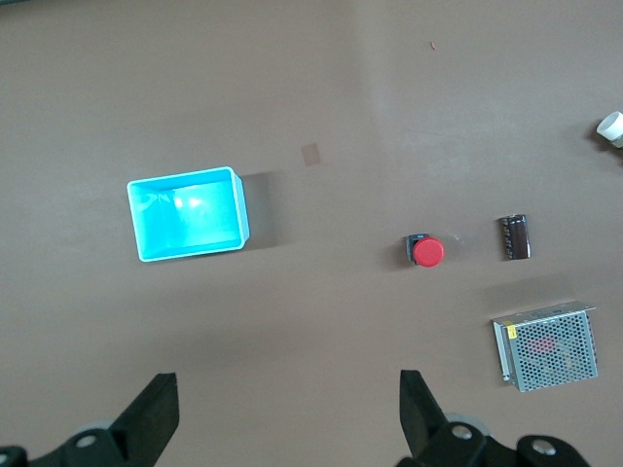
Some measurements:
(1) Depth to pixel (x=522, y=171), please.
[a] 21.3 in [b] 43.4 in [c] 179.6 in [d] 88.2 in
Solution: [a] 21.3 in
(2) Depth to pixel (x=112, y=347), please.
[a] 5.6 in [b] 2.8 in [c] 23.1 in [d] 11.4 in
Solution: [c] 23.1 in
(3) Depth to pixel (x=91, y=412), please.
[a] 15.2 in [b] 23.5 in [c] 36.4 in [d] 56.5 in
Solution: [b] 23.5 in
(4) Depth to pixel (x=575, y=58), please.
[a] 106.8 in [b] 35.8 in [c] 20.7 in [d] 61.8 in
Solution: [c] 20.7 in
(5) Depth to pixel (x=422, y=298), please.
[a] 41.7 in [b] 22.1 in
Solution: [b] 22.1 in
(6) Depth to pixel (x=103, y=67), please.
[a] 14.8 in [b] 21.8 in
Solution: [b] 21.8 in
